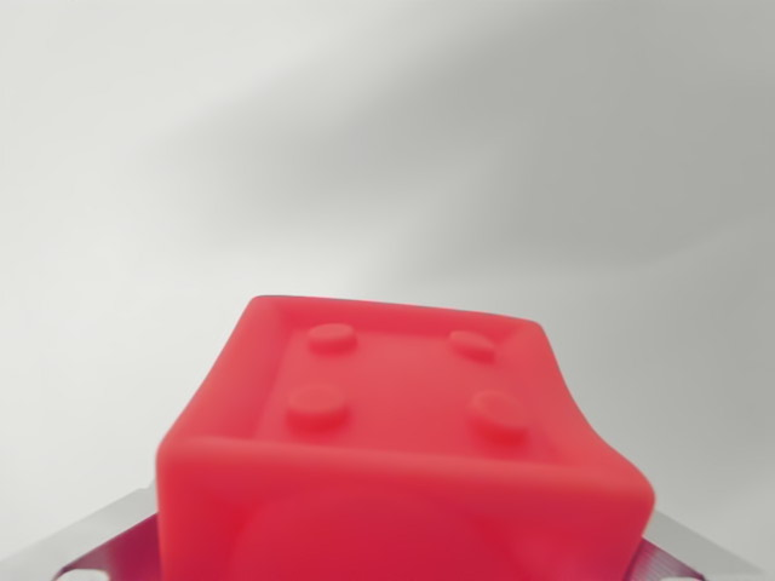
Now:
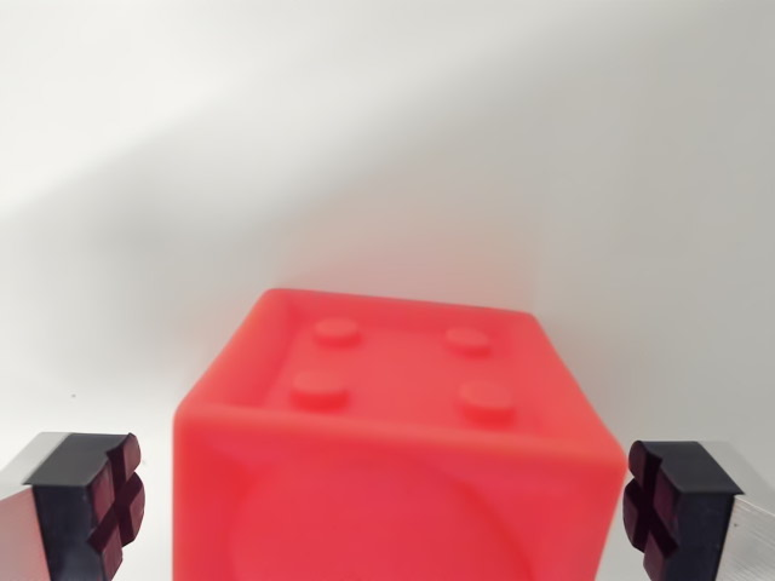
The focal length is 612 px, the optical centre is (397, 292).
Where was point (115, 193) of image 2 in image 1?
[242, 149]
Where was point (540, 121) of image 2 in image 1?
[474, 110]
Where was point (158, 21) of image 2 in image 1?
[270, 56]
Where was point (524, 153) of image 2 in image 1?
[466, 128]
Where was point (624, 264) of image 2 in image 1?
[523, 191]
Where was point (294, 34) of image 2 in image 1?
[342, 63]
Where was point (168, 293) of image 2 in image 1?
[268, 207]
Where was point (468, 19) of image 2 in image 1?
[434, 56]
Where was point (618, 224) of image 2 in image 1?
[519, 168]
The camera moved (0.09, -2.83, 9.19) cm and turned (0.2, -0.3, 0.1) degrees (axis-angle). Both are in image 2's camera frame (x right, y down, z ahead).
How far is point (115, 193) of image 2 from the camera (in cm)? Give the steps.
In image 1: (242, 149)
Lens distortion: small
Without the rotation = (242, 149) rotated by (-0.2, 0.3, -0.1) degrees = (245, 152)
Shift in x = 245 - 115 = 130 px
Pixels from centre = 245 - 397 = -152 px
Depth = (focal length * move right - pixels from centre * move ahead) / shift = (612 * 0.09 - (-152) * 9.19) / 130 = (55.08 - (-1396.88)) / 130 = 1451.96 / 130 = 11.2 cm
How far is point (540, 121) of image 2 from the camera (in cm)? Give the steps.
In image 1: (474, 110)
Lens distortion: small
Without the rotation = (474, 110) rotated by (-0.2, 0.3, -0.1) degrees = (477, 112)
Shift in x = 477 - 540 = -63 px
Pixels from centre = 477 - 397 = 80 px
Depth = (focal length * move right - pixels from centre * move ahead) / shift = (612 * 0.09 - 80 * 9.19) / (-63) = (55.08 - 735.2) / (-63) = -680.12 / (-63) = 10.8 cm
